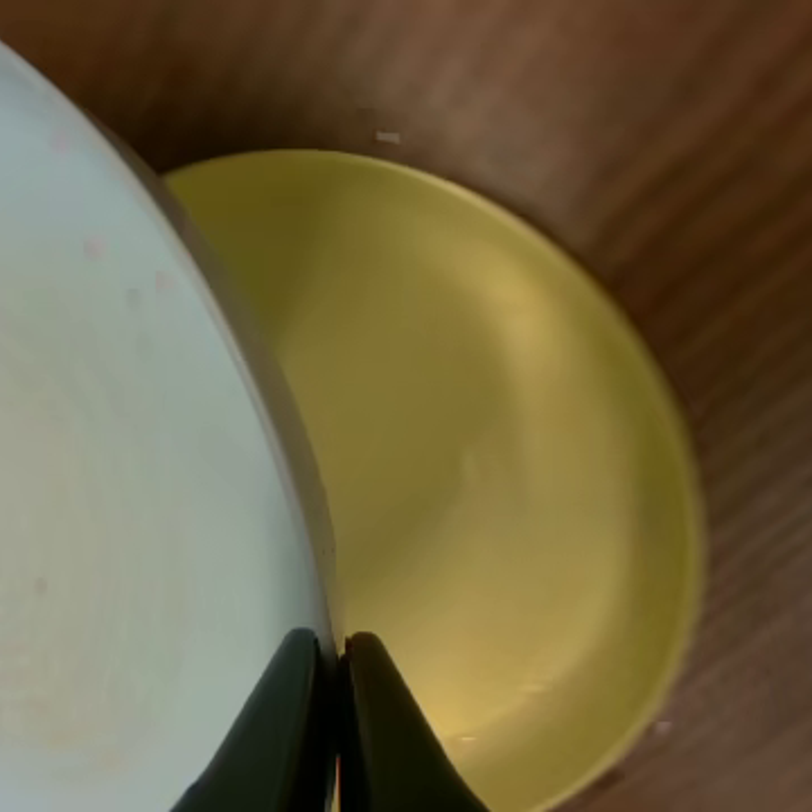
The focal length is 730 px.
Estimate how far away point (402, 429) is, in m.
0.178
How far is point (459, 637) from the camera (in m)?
0.189
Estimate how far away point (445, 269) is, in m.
0.162
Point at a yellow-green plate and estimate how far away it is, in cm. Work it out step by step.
Location: (483, 398)
Endpoints: (368, 157), (605, 765)
Apparent size = √((605 - 368)² + (765 - 157)²) = 653 px
Real size ≈ 15.0 cm
Distance = focal length · real size / apparent size = 730 · 15.0 / 653 = 16.8 cm
